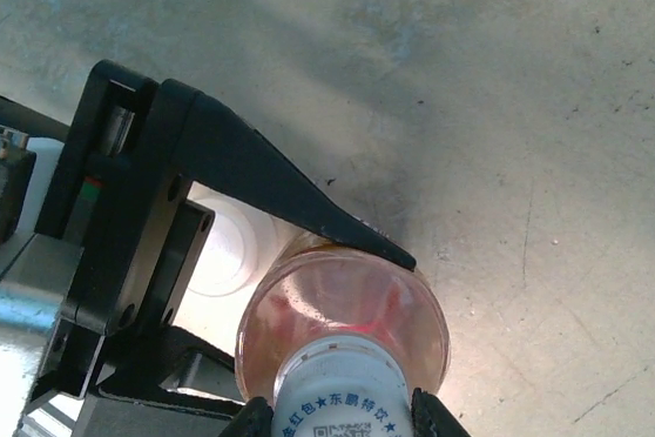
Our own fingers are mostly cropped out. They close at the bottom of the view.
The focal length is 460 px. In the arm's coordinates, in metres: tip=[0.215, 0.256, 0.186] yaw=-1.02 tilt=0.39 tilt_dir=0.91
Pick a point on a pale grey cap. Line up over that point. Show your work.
Pale grey cap: at (343, 436)
Going straight down, the gripper lands at: (344, 419)
Gap right in the image ≈ 0.000 m
Gap up in the image ≈ -0.001 m
Image right, in the arm's axes = (cos(yaw), sin(yaw)) = (cos(-1.02), sin(-1.02)) = (0.523, -0.852)
Image up, in the arm's axes = (-sin(yaw), cos(yaw)) = (0.852, 0.523)
Move = gap right × image right + gap up × image up = 0.000 × (0.523, -0.852) + (-0.001) × (0.852, 0.523) = (-0.001, -0.001) m
Target = tip + move = (0.215, 0.256) + (-0.001, -0.001) = (0.214, 0.255) m
Length of the move = √((-0.001)² + (-0.001)²) = 0.001 m
Lined up before moving (within 0.02 m)? 0.001 < 0.02, so yes
